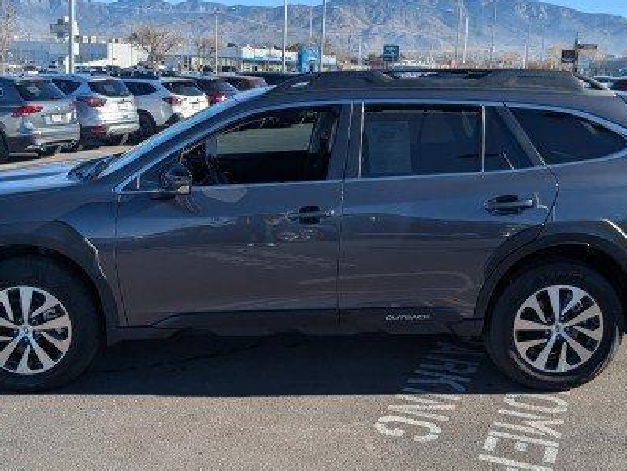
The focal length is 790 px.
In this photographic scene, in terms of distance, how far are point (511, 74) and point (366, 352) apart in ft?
6.42

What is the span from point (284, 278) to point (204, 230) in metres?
0.50

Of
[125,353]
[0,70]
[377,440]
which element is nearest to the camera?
[377,440]

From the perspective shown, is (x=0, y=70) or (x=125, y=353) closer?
(x=125, y=353)

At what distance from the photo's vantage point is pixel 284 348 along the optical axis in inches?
204

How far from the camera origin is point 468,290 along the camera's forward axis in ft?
14.2

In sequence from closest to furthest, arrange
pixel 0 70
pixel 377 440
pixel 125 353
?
pixel 377 440, pixel 125 353, pixel 0 70

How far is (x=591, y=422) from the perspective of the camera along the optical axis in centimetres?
423

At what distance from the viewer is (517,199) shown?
4.29 meters

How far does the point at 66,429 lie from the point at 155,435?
46 centimetres

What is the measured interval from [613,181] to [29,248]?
10.5 ft

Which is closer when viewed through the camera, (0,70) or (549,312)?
(549,312)

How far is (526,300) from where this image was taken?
4.40 meters

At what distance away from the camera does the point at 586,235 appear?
430cm

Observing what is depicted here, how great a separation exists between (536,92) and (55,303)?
293cm

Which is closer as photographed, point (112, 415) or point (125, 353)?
point (112, 415)

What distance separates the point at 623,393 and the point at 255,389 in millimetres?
2093

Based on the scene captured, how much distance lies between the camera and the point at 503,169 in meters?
4.37

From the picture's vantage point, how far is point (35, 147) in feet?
47.0

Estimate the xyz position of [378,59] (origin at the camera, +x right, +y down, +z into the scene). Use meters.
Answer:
(6.08, -16.44, 72.88)

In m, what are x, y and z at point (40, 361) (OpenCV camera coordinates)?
(-1.51, 0.69, 4.34)

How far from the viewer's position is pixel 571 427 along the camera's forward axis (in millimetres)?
4172

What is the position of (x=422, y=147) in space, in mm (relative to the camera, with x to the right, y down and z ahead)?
(606, -491, 4377)
